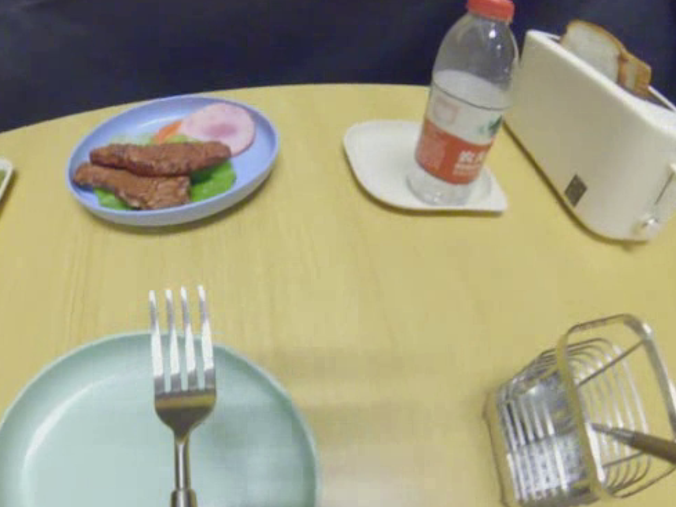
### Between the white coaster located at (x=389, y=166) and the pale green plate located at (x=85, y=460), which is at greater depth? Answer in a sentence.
Depth comparison of the white coaster located at (x=389, y=166) and the pale green plate located at (x=85, y=460): the farther is the white coaster.

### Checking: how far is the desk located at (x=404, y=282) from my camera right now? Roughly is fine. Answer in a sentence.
The desk located at (x=404, y=282) lies at roughly 35 cm from the camera.

